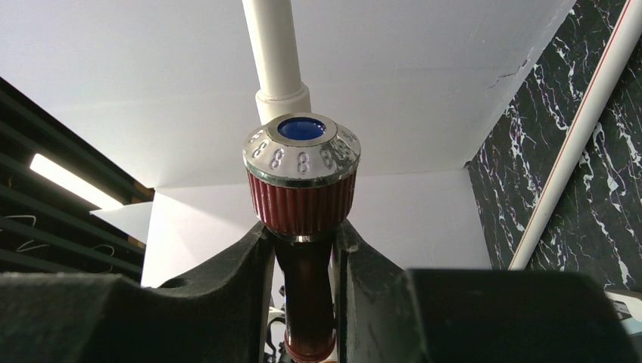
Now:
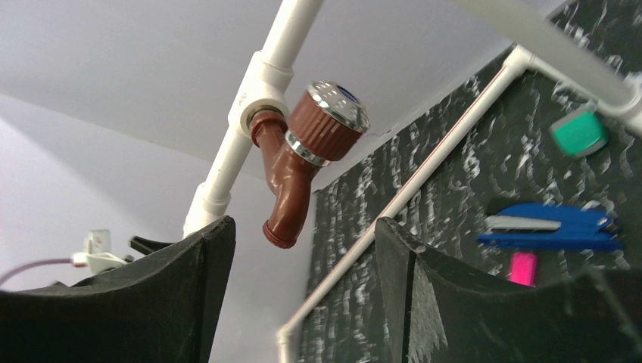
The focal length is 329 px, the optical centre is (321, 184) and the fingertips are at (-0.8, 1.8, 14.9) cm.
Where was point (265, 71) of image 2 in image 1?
[269, 108]
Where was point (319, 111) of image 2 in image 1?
[256, 180]
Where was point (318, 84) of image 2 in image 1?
[250, 137]
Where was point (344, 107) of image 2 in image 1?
[285, 161]
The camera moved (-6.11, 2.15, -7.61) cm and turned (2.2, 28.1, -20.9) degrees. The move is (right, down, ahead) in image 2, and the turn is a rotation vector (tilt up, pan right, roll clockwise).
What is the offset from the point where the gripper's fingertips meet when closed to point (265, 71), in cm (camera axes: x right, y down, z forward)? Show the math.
Same point in image 1: (269, 108)
Lens distortion: small
Without the rotation = (269, 108) rotated by (-2.2, -28.1, 20.9) degrees = (117, 58)
Parallax in x = 117 − 265 = -148 px
Pixels from centre = 117 − 321 = -204 px
Depth = (focal length × move right − pixels from centre × move ahead) / parallax = (329 × (-6.11) − (-204) × (-7.61)) / (-148) = (-2010.19 − 1552.44) / (-148) = -3562.63 / (-148) = 24.1 cm
Right of the camera = (x − centre x) × depth / focal length = (265 − 321) × 24.1 / 329 = -4.1 cm
Down from the camera = (y − centre y) × depth / focal length = (71 − 184) × 24.1 / 329 = -8.3 cm
From the fingertips = (right, down, depth) − fingertips = (-4.1, -8.3, 24.1) − (-0.8, 1.8, 14.9) = (-3.3, -10.1, 9.2) cm
Between the fingers? no
